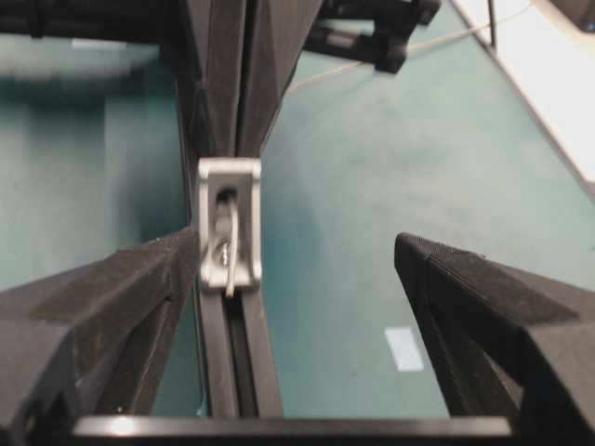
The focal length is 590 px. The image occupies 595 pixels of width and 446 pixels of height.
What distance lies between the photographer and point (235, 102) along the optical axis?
0.18 m

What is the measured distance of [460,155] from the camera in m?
0.31

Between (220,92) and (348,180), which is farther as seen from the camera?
(348,180)

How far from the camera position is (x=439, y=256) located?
13.7 cm

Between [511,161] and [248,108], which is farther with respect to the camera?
[511,161]

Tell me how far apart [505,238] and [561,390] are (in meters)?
0.20

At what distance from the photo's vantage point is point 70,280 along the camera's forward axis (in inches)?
4.40

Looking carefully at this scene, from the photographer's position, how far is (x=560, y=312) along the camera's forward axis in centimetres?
9.7

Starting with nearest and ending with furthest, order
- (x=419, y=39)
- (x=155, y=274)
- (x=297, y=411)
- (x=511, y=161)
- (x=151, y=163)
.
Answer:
(x=155, y=274)
(x=297, y=411)
(x=151, y=163)
(x=511, y=161)
(x=419, y=39)

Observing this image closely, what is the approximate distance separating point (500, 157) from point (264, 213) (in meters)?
0.14

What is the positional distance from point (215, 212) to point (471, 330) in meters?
0.09

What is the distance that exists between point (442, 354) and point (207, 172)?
0.08 metres

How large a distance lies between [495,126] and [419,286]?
21.5 centimetres

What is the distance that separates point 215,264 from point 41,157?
119 millimetres

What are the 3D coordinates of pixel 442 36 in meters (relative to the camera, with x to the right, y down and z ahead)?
(0.106, -0.124, 0.400)

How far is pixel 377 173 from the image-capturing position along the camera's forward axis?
0.947 ft

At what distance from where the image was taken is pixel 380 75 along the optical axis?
1.151 ft

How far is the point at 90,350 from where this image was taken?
95mm

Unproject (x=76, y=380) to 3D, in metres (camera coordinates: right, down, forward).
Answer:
(-0.032, 0.025, 0.090)

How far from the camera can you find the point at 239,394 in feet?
0.53

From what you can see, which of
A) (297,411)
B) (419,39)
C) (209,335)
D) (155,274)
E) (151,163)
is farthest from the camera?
(419,39)

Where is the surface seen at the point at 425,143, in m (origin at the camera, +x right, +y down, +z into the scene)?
(0.073, -0.040, 0.312)

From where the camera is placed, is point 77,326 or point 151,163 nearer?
point 77,326
